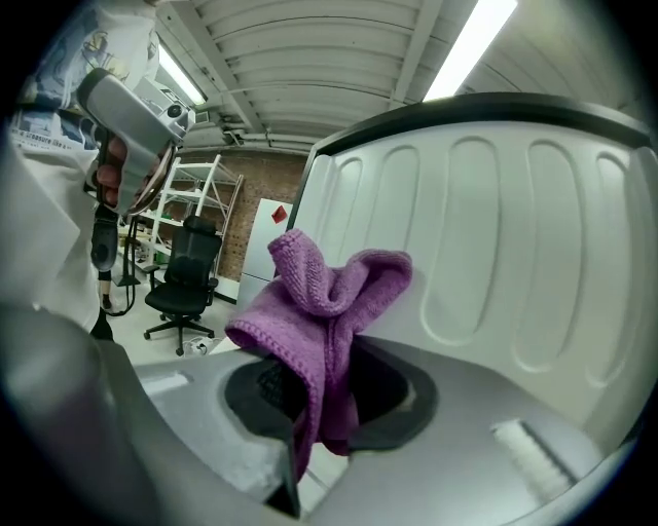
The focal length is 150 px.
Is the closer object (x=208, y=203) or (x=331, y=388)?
(x=331, y=388)

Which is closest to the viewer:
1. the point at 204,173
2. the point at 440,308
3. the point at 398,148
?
the point at 440,308

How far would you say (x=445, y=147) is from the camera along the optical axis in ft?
0.287

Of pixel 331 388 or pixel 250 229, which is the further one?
pixel 250 229

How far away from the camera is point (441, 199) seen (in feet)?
0.295

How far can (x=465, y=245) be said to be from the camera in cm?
7.8

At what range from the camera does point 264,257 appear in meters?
1.431

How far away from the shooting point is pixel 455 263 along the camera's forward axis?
0.080m

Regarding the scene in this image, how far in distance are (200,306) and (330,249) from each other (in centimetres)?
141.7

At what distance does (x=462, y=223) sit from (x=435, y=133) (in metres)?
0.083

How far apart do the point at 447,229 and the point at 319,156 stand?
163 millimetres

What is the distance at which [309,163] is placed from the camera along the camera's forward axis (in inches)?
7.40

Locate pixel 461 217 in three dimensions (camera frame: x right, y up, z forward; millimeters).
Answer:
(82, 27, 80)

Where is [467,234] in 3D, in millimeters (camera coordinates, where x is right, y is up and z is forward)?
(83, 15, 77)

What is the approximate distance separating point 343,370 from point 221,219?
2.593 metres

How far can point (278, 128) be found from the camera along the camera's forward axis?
1.837m

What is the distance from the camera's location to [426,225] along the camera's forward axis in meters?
0.096

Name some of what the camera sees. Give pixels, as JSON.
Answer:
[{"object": "open fridge door", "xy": [514, 256]}, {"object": "bunched purple cloth", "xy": [330, 298]}]
